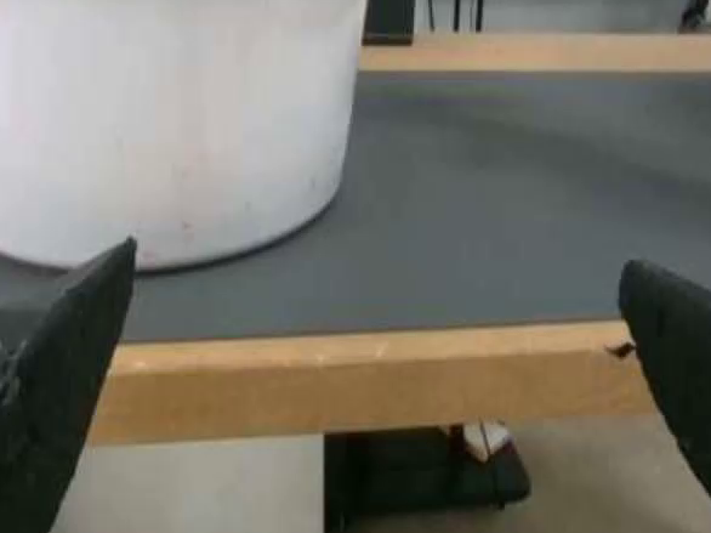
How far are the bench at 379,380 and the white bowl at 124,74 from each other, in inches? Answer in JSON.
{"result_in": 5}
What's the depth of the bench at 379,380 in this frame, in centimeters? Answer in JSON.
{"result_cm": 21}
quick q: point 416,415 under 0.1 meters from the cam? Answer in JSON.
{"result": false}
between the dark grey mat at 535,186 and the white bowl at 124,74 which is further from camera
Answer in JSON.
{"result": "dark grey mat"}
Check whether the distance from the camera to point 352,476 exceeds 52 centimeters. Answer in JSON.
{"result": true}
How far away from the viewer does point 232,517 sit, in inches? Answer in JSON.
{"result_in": 41}
